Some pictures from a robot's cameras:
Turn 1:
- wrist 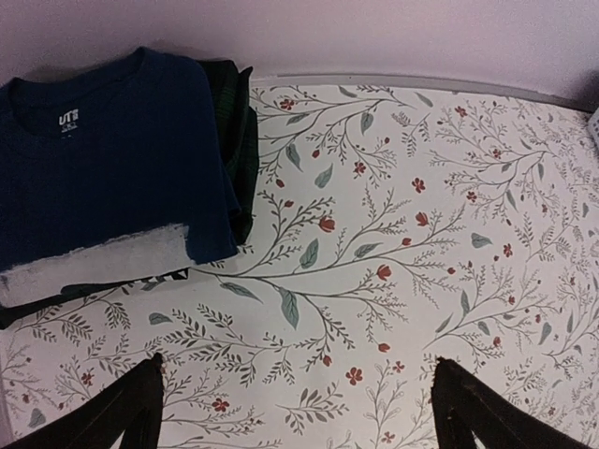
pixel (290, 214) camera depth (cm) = 31
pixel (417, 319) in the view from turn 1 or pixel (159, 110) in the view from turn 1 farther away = pixel (417, 319) in the view from turn 1
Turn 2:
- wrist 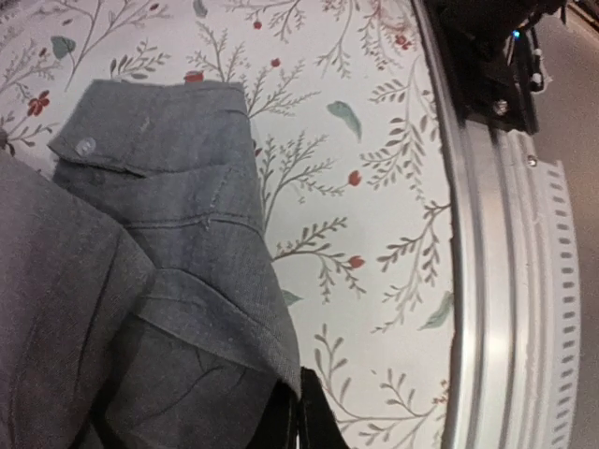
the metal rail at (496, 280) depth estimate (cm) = 16
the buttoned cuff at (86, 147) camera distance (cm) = 14
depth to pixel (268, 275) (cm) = 13
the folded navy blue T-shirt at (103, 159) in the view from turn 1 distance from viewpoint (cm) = 21
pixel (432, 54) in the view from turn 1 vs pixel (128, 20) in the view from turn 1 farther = pixel (432, 54) in the view from turn 1
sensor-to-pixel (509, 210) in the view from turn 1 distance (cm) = 34
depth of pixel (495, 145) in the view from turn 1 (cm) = 37
